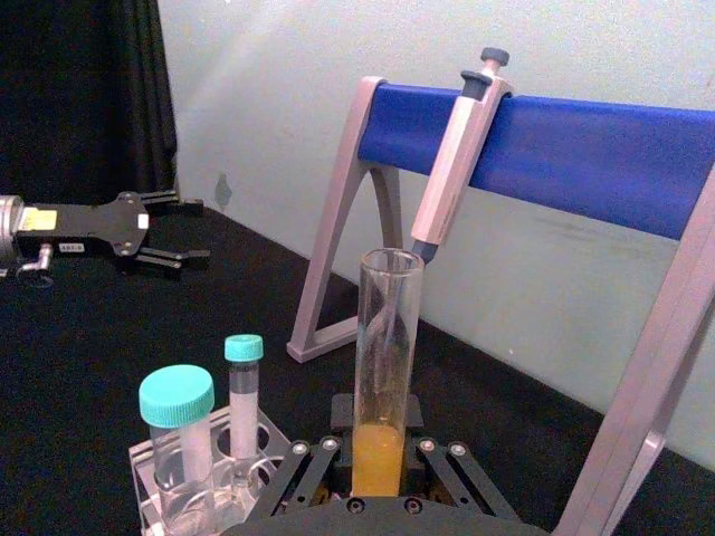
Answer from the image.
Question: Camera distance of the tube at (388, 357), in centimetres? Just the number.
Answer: 11.8

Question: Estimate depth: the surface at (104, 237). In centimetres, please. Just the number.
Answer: 36.6

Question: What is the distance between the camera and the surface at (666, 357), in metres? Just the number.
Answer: 0.230

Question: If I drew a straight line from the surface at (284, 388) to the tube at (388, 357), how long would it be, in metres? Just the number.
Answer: 0.310

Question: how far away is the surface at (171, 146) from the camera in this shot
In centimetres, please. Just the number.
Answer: 94.8

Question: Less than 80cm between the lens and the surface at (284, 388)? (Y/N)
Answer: Y

